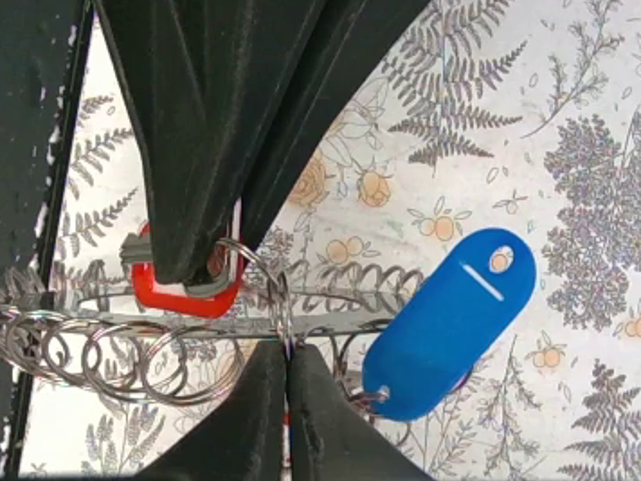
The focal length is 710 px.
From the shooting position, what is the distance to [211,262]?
0.15 m

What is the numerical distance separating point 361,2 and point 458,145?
10.57 inches

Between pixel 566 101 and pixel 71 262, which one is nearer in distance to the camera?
pixel 71 262

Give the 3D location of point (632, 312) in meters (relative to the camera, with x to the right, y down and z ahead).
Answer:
(0.178, 0.041, 0.406)

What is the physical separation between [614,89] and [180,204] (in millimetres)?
342

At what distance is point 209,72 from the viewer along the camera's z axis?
139 mm

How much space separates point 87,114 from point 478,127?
20.6 centimetres

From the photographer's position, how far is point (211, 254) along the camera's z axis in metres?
0.15

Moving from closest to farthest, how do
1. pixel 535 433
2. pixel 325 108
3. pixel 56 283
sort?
pixel 325 108, pixel 56 283, pixel 535 433

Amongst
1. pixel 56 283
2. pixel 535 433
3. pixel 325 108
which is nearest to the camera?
pixel 325 108

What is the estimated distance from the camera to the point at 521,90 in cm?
39.9

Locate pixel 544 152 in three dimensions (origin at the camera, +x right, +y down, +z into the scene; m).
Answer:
(0.125, -0.049, 0.400)

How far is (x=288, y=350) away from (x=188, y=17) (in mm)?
69

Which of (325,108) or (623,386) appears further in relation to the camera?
(623,386)

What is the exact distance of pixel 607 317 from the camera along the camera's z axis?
40.2 centimetres

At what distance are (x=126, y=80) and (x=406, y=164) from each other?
0.24 meters

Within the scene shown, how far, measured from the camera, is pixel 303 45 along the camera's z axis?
0.13 meters

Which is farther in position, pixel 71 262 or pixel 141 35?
pixel 71 262

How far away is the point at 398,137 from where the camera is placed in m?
0.38

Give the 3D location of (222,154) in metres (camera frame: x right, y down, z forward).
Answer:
(-0.019, -0.016, 0.134)

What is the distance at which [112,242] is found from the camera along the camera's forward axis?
34.2cm

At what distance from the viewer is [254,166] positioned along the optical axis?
0.14 m

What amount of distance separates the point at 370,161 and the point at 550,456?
19.0 centimetres
